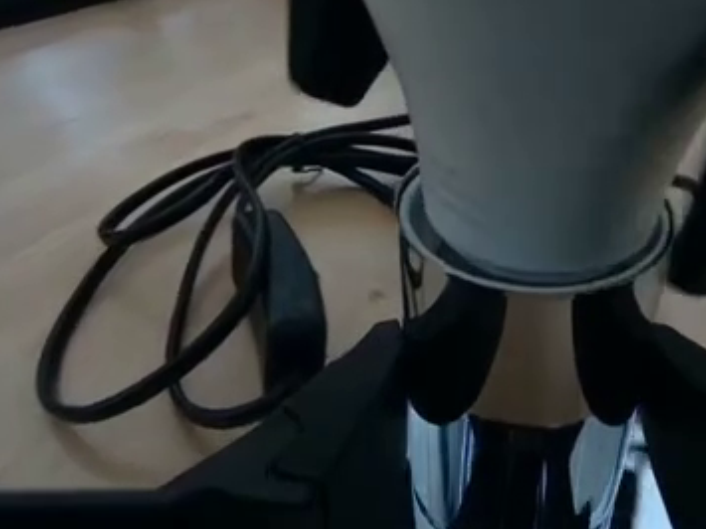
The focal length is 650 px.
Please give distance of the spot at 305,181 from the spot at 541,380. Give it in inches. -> About 7.3 inches.
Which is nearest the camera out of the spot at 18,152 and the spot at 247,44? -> The spot at 18,152.
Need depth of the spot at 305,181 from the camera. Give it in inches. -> About 10.2 inches.
